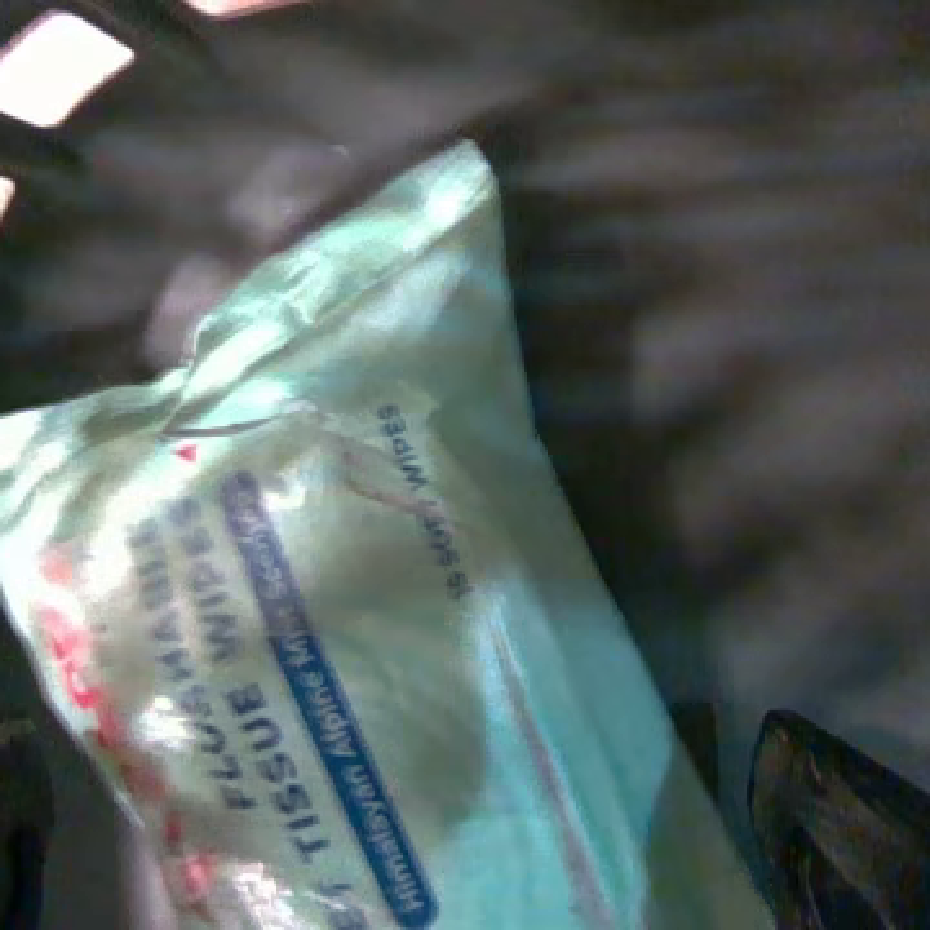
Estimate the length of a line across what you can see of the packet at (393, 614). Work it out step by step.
Real size ~ 6.2 cm
Edges: (73, 732), (583, 545)
Apparent size = sqrt((583 - 73)**2 + (732 - 545)**2) = 543 px
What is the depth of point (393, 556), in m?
0.085
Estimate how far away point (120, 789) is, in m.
0.092
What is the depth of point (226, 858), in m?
0.087
